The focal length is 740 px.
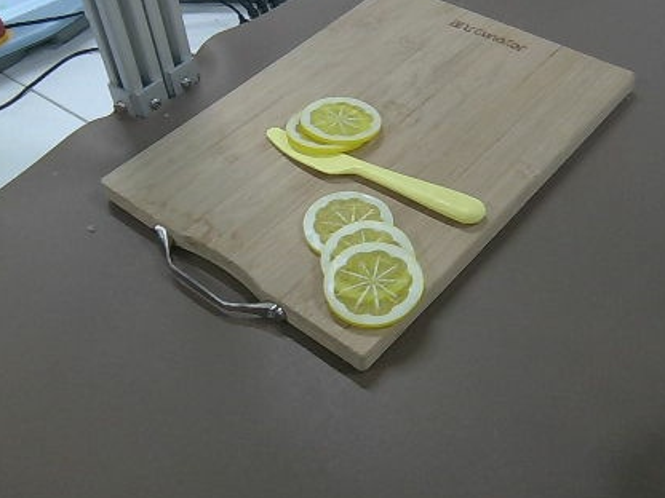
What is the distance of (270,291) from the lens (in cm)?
44.2

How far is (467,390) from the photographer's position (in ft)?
1.328

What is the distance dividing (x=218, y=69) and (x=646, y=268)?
0.368 metres

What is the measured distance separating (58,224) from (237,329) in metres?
0.164

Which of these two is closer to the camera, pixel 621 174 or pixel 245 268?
pixel 245 268

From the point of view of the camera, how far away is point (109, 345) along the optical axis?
0.445 metres

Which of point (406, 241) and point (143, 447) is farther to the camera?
point (406, 241)

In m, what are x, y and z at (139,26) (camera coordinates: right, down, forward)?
(-0.138, -0.160, 0.542)

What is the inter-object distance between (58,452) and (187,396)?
73 millimetres

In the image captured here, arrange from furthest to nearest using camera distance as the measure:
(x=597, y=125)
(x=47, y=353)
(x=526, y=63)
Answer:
(x=526, y=63) → (x=597, y=125) → (x=47, y=353)

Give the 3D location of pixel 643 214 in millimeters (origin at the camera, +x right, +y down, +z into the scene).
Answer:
(204, -23, 483)

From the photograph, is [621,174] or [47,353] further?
[621,174]

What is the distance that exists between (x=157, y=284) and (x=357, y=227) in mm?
132

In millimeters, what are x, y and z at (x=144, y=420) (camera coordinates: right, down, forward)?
(-103, 94, 409)

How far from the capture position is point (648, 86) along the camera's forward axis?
1.879ft

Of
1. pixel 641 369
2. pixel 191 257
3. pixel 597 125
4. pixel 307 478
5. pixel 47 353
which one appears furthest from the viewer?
pixel 597 125

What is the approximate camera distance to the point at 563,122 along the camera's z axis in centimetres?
52.7

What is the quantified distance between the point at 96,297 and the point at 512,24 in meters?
0.414

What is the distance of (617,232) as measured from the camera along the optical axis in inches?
18.70

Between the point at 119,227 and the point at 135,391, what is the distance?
0.444 ft

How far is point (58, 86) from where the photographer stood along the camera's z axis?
80.8 centimetres

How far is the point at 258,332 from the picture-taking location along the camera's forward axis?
0.443 m

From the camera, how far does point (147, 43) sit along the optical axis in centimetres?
55.3
